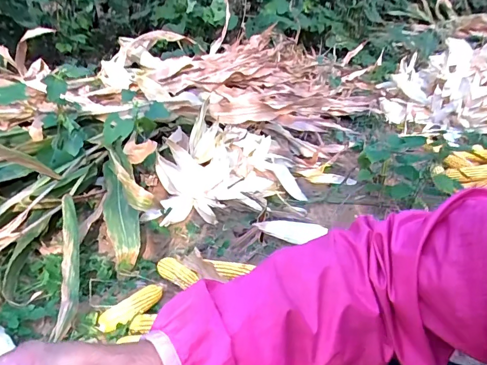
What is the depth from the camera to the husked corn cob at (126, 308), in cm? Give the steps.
Edge pixels: (98, 328), (163, 288)
Actual size parallel to the image plane ≈ 17.3 cm
Size in the image = √((163 − 98)² + (328 − 288)²) = 76 px
Focal length ≈ 390 px
Distance = focal length × actual size / size in the image = 390 × 17.3 / 76 = 88.8 cm
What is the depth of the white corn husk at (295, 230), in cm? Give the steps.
Edge pixels: (252, 224), (327, 232)
Actual size parallel to the image plane ≈ 22.0 cm
Size in the image = √((327 − 252)² + (232 − 224)²) = 75 px
Distance = focal length × actual size / size in the image = 390 × 22.0 / 75 = 114.4 cm
